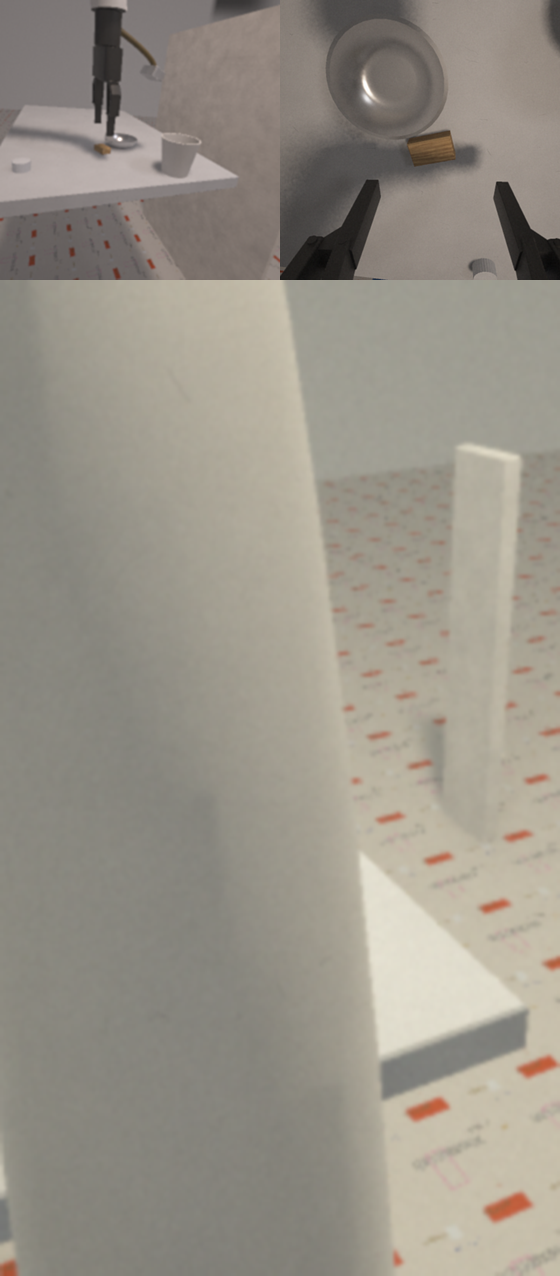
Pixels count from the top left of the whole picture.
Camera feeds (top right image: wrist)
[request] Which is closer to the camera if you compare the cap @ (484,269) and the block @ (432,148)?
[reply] the block
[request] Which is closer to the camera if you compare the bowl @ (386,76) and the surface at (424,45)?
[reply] the surface at (424,45)
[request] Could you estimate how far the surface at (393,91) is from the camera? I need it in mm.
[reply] approximately 193 mm
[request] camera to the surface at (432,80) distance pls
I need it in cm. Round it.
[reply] approximately 18 cm
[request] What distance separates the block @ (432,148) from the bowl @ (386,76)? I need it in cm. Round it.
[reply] approximately 7 cm
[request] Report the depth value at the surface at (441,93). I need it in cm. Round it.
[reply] approximately 17 cm
